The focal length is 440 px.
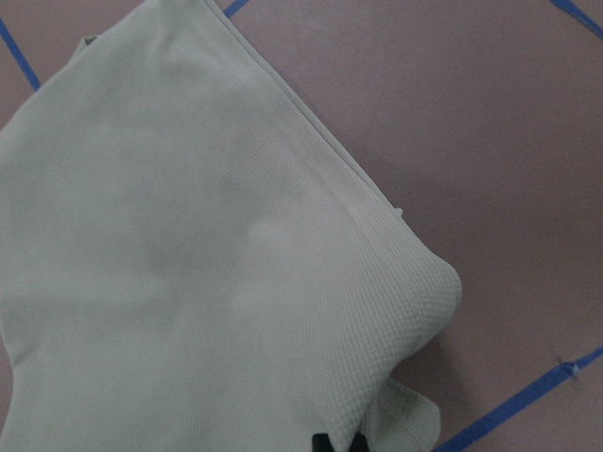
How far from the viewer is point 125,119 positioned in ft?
1.276

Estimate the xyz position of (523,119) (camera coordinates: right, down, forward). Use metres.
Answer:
(0.164, -0.078, 0.323)

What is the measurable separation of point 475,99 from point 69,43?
39.4cm

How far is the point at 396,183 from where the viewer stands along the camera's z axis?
0.337 meters

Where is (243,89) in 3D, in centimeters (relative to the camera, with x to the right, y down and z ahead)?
(-5.0, -11.4, 36.9)

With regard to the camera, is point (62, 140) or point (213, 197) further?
point (62, 140)

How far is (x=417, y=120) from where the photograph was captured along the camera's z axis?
0.341m

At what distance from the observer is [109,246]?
354 millimetres

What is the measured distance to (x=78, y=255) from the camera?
14.24 inches

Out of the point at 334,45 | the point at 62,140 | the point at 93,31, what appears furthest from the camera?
the point at 93,31

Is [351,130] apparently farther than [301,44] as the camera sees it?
No

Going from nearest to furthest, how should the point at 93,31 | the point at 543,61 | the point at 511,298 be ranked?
1. the point at 511,298
2. the point at 543,61
3. the point at 93,31

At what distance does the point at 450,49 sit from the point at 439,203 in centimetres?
12.6

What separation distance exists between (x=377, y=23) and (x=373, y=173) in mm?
130

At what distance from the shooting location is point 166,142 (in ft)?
1.205

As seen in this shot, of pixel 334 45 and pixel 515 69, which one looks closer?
pixel 515 69

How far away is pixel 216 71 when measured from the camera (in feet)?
1.238

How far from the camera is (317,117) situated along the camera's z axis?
0.361 meters

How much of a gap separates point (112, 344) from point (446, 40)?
0.353 m

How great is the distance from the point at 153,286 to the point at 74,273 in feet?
0.253

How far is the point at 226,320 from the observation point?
1.014ft

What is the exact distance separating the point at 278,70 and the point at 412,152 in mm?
136

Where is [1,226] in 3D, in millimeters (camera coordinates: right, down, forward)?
(-272, 2, 392)
